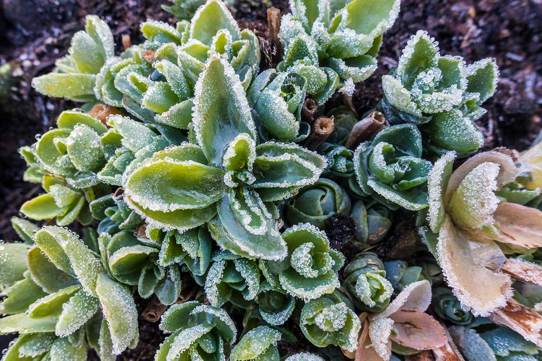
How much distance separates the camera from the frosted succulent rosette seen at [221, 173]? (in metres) 0.144
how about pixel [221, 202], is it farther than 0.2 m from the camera no
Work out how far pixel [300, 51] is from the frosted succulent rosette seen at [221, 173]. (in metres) 0.049
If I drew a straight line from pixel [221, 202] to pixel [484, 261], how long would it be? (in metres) 0.082
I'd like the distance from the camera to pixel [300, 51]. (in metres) 0.162
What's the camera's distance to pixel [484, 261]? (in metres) 0.155
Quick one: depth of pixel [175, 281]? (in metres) 0.161
